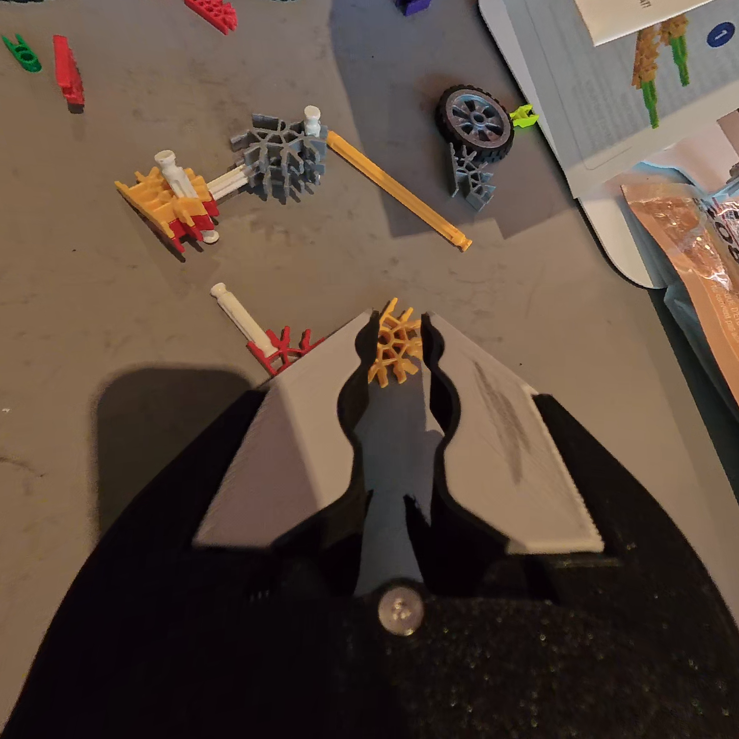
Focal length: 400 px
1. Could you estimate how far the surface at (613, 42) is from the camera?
135 mm
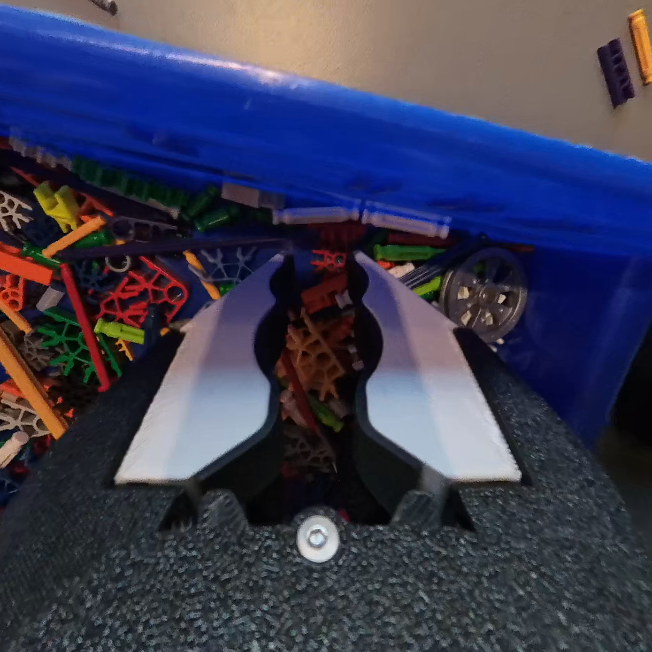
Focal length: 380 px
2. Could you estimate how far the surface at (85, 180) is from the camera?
121 mm
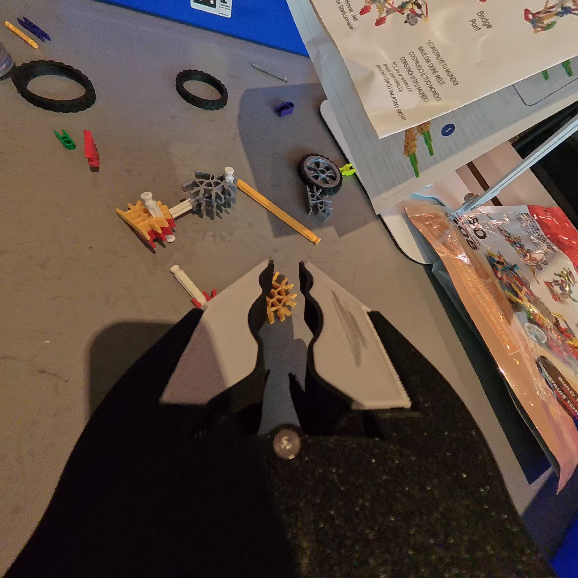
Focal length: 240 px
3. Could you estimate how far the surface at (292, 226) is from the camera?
199 mm
